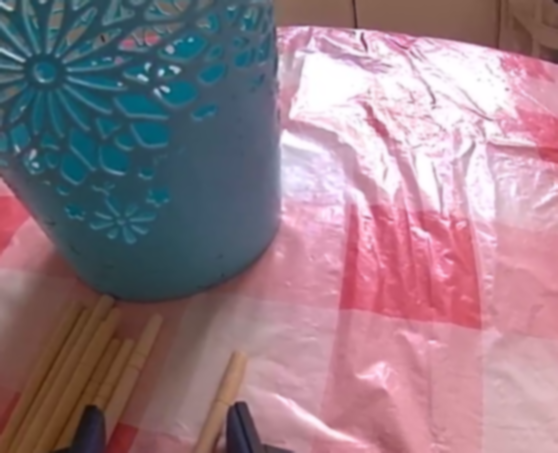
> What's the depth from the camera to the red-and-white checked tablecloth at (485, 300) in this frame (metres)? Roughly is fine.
0.15
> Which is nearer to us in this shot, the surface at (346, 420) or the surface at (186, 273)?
surface at (346, 420)
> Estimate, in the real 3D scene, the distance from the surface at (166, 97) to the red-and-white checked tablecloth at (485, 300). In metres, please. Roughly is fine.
0.13
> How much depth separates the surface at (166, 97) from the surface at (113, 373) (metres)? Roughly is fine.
0.03
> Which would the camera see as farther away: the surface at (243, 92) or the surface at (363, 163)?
surface at (363, 163)
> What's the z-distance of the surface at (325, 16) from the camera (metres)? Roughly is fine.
1.03
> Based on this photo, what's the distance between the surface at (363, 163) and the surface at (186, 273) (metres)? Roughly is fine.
0.11
